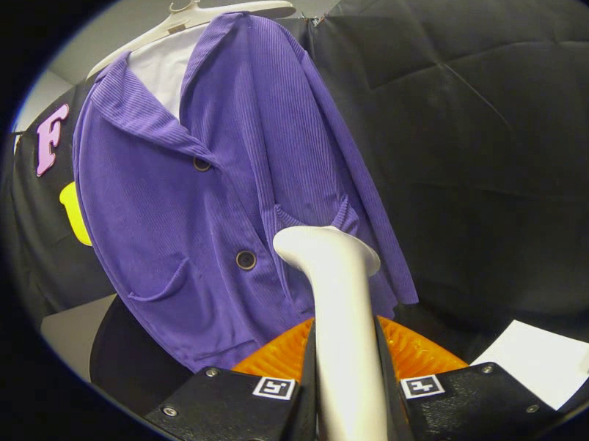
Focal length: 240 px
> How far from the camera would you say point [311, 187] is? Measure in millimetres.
246
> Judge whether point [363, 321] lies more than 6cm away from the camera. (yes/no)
Yes
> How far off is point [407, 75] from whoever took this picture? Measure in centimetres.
49.2
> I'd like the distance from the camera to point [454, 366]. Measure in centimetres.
6.4
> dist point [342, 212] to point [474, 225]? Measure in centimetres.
48.1
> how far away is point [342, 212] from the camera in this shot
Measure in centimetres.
25.1
